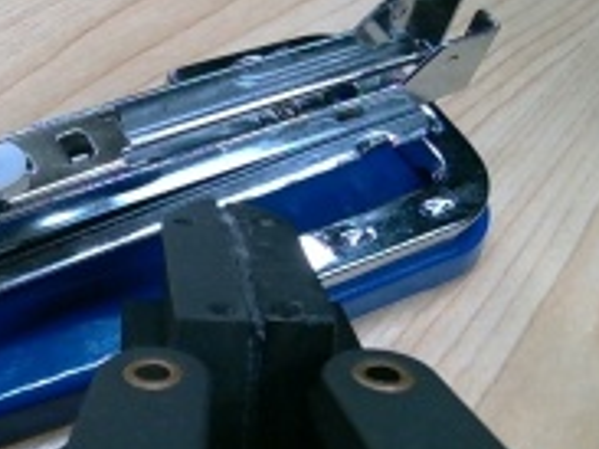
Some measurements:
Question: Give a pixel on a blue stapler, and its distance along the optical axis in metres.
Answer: x=112, y=267, 0.107 meters

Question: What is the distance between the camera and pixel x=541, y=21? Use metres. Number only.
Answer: 0.209

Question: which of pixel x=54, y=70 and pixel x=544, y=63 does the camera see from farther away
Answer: pixel x=544, y=63

